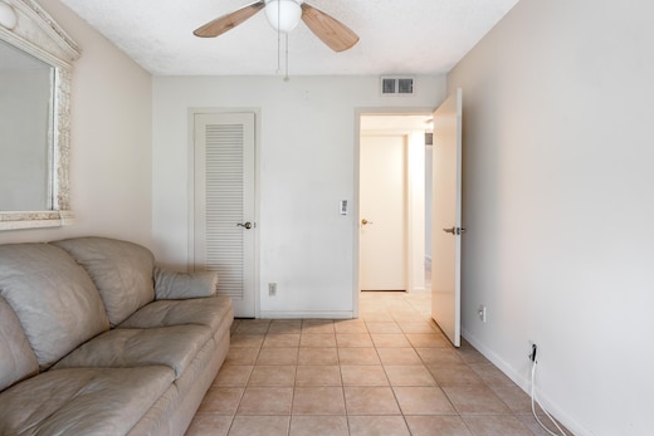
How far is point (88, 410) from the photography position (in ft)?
3.60

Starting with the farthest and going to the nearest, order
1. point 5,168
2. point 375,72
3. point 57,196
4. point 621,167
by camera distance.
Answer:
1. point 375,72
2. point 57,196
3. point 5,168
4. point 621,167

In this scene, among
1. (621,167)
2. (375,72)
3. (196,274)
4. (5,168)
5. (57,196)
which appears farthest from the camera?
(375,72)

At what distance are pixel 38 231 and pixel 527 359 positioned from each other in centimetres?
299

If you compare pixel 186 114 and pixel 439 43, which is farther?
pixel 186 114

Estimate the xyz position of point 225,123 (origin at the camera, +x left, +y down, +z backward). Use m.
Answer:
(1.01, -0.94, -3.27)

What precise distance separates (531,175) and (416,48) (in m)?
1.41

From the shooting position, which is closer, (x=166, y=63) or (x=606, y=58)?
(x=606, y=58)

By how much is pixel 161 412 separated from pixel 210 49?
256cm

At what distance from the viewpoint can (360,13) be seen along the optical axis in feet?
7.20

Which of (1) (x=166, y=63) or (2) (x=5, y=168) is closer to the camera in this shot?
(2) (x=5, y=168)

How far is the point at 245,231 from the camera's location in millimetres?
3323

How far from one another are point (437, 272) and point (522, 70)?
179 cm

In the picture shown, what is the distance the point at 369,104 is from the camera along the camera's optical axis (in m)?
3.29

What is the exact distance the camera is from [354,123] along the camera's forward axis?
3.29m

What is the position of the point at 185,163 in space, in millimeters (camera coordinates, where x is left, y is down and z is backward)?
(1412, -544, -3282)

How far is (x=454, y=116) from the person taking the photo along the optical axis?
2619mm

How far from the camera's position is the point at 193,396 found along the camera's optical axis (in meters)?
1.69

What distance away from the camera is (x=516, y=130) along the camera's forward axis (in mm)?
2153

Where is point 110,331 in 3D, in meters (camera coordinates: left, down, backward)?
(1.22, 0.63, -1.87)

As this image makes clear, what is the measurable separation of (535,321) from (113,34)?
346cm

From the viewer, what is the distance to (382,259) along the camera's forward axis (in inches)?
177

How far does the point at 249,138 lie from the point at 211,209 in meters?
0.80
